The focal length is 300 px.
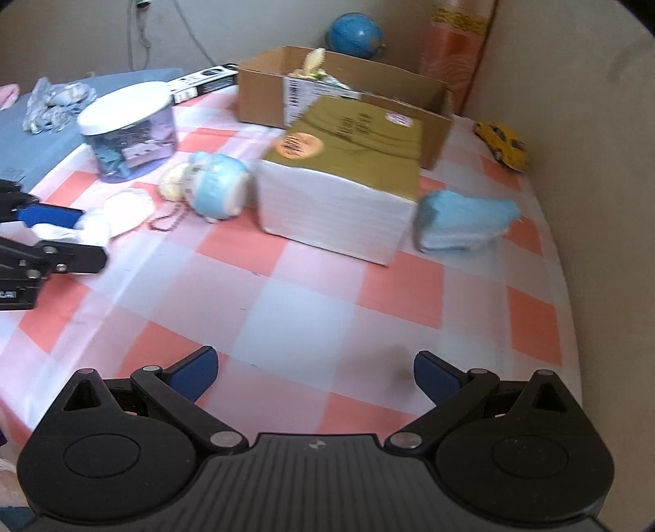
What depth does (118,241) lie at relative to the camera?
7.61 inches

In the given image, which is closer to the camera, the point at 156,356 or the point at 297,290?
the point at 156,356

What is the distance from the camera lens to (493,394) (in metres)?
0.073

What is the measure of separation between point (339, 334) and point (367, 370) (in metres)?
0.026

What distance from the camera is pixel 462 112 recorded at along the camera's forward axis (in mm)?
723

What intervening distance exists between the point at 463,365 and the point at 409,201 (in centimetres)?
10.1

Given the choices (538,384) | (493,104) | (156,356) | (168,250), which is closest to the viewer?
(538,384)

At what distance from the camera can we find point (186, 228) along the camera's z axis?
206mm

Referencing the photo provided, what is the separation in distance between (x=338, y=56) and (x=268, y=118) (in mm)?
145

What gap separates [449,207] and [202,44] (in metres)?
1.496

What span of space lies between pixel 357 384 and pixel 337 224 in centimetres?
9.4

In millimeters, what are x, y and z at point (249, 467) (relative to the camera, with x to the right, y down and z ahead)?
(-12, 34, 46)

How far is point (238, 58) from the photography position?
1095mm

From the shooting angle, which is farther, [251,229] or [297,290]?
[251,229]

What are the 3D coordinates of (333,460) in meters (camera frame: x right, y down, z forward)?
(0.003, 0.033, 0.049)

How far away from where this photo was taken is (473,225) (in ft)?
0.655

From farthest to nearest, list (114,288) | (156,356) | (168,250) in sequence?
(168,250)
(114,288)
(156,356)

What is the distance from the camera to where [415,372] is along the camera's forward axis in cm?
13.4

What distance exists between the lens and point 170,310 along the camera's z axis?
16.6 centimetres

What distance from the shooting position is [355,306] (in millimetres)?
182

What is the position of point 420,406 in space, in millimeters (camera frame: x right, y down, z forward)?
(56, 67, 147)

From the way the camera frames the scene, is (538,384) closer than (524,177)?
Yes

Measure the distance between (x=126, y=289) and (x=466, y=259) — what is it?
244 millimetres
